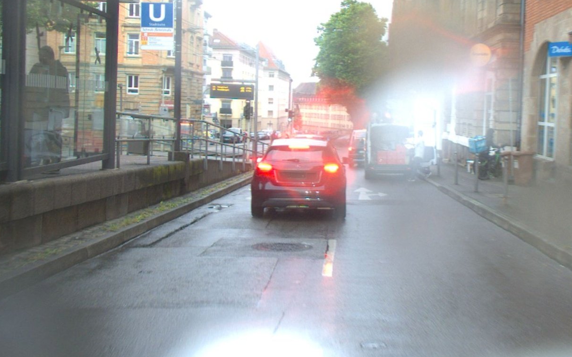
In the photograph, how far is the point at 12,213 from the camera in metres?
8.26

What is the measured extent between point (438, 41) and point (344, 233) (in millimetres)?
34100

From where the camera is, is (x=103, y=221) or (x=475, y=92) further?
(x=475, y=92)

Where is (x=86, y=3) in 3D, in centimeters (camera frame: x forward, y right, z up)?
(1281, -327, 276)

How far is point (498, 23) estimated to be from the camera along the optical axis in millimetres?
25195

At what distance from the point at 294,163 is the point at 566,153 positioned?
7.98 m

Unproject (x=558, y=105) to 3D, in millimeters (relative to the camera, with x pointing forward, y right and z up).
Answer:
(19330, 7117, 1819)

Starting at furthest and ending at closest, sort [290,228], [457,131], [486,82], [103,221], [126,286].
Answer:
[457,131]
[486,82]
[290,228]
[103,221]
[126,286]

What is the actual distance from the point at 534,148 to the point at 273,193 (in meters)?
11.1

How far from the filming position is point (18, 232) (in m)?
8.84

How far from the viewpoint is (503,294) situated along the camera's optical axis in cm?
783

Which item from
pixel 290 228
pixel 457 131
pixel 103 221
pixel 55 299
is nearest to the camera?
pixel 55 299

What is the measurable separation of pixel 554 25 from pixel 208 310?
50.1 feet

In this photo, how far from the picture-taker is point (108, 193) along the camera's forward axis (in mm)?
11614

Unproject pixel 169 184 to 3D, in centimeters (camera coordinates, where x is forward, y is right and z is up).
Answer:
(1570, -234, -10)

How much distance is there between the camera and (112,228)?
11.2 metres

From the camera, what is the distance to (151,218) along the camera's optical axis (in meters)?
12.9

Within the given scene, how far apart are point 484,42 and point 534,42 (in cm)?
450

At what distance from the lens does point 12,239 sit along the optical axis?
28.3 feet

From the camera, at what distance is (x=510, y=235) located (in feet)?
39.2

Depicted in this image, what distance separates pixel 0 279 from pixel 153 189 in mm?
6916

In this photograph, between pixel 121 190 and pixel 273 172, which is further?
pixel 273 172

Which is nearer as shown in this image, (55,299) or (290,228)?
(55,299)
